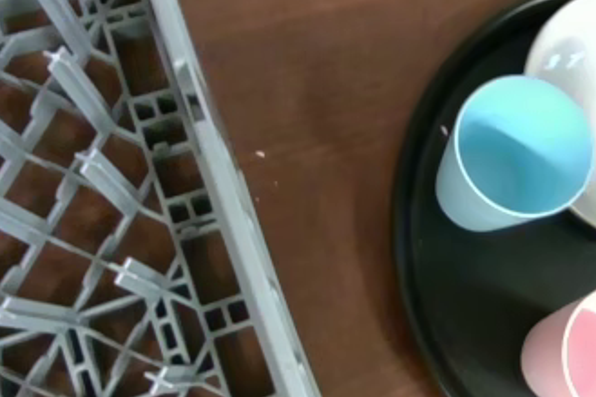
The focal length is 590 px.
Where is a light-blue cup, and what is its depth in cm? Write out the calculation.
Position in the image: (519, 151)
Edges: (446, 154), (591, 154)
Apparent span = 591 − 446 = 145 px
Real span ≈ 7.9 cm
Depth = focal length × real span ÷ apparent span = 590 × 7.9 ÷ 145 = 32.1 cm
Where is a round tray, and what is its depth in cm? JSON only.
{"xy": [486, 281], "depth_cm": 37.9}
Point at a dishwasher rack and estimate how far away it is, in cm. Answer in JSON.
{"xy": [40, 125], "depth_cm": 34.8}
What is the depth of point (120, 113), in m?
0.353
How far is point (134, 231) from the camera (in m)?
0.347
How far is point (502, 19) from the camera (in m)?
0.394
